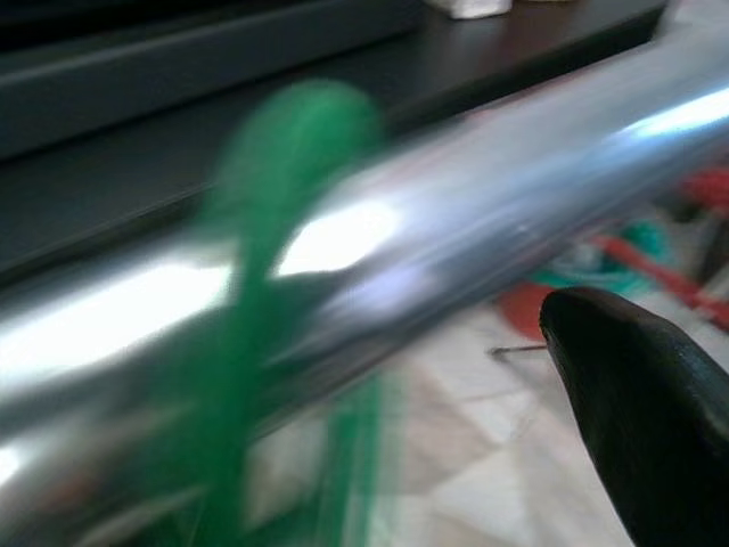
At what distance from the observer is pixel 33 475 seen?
3.06 inches

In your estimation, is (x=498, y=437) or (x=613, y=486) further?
(x=498, y=437)

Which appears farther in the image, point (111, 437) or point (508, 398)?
point (508, 398)

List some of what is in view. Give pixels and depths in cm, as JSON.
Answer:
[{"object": "green hook", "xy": [286, 171], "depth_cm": 8.1}]

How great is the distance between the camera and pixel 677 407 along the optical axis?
6.3cm

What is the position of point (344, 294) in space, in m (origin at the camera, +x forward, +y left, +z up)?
(0.094, 0.006, -0.004)

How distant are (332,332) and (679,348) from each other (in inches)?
2.26

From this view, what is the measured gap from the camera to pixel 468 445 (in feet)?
2.806

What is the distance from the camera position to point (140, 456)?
0.108 m

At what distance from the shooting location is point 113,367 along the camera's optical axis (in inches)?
4.37

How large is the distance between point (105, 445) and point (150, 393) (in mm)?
15

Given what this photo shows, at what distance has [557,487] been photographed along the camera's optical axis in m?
0.825

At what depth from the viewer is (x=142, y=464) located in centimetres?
10.8

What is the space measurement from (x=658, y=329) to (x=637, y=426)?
0.74 inches

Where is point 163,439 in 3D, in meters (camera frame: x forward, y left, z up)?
(0.109, 0.050, -0.038)

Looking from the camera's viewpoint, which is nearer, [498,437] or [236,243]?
[236,243]

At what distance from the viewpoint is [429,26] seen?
800 mm
